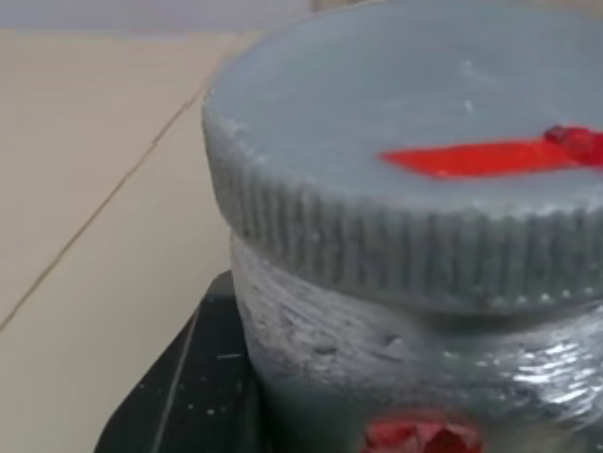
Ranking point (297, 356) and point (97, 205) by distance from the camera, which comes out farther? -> Point (97, 205)
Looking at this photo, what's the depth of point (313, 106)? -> Approximately 2.4 in
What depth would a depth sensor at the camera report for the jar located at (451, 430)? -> Approximately 2.2 in
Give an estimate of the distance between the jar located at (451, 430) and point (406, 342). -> Approximately 0.3 in
